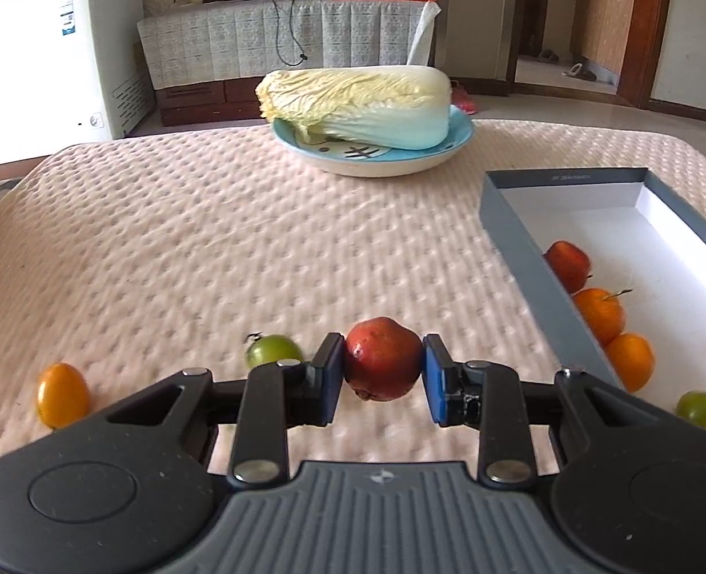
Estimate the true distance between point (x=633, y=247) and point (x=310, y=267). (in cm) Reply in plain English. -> roughly 25.5 cm
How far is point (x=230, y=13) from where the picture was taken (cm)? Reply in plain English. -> Roughly 135.6 cm from the viewpoint.
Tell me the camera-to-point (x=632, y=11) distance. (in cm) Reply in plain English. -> It's 176.5 cm away.
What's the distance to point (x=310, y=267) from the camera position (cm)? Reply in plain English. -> I'd say 28.9 cm.
